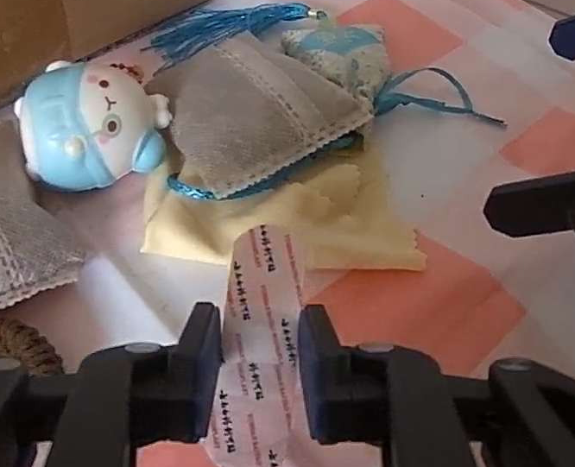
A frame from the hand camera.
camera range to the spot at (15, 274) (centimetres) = 19.1
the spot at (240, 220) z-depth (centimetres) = 22.1
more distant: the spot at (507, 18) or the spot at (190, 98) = spot at (507, 18)
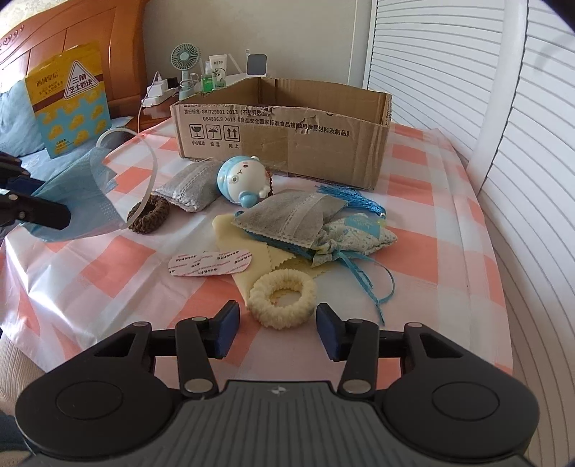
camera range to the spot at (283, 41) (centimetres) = 81.6
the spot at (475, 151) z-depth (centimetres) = 33.1
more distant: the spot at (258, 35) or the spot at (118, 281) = spot at (258, 35)
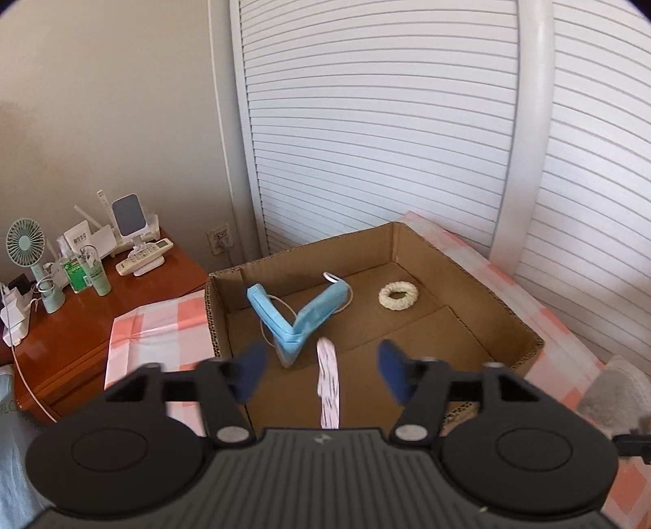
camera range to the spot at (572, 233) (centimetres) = 31.7
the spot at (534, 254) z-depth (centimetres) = 38.0
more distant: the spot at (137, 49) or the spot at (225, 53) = spot at (225, 53)
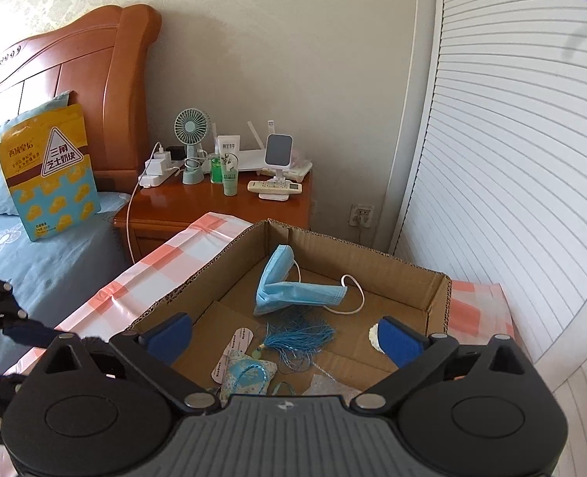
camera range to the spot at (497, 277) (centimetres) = 41.2
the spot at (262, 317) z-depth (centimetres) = 31.8
